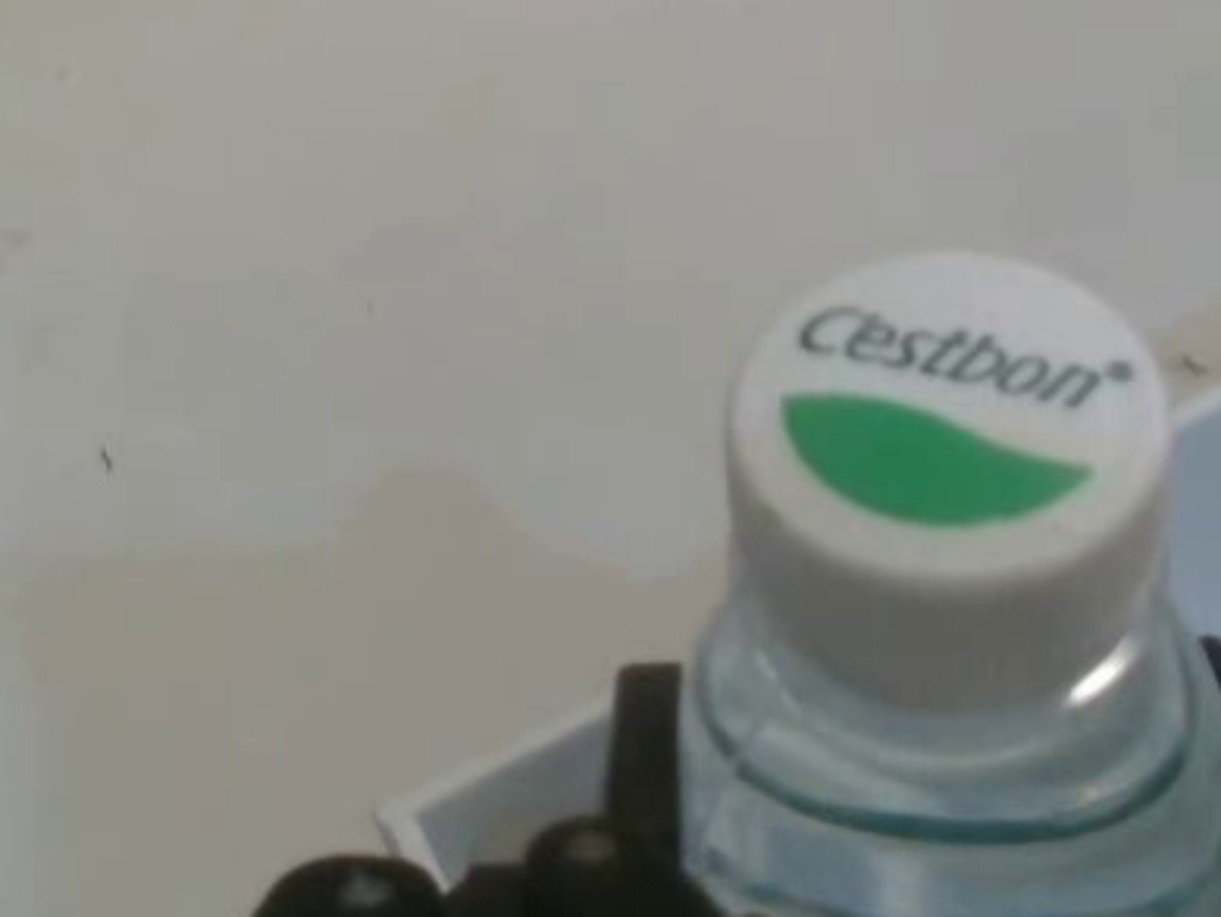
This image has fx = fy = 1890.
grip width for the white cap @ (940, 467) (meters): 0.03
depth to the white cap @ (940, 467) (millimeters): 139
